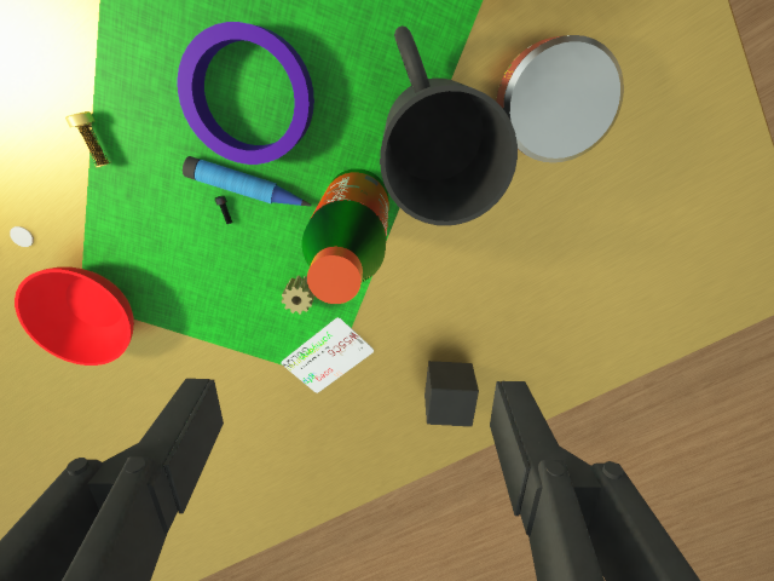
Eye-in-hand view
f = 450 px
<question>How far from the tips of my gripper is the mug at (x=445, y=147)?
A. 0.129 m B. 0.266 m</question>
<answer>B</answer>
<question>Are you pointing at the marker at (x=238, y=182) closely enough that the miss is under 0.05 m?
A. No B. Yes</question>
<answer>A</answer>
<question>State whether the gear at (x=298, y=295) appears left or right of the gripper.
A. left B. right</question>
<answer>A</answer>
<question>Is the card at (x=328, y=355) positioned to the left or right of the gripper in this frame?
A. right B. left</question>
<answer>B</answer>
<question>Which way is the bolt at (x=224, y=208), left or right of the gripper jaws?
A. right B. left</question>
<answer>B</answer>
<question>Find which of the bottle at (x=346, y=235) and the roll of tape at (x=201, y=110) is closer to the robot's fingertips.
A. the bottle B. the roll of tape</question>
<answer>A</answer>
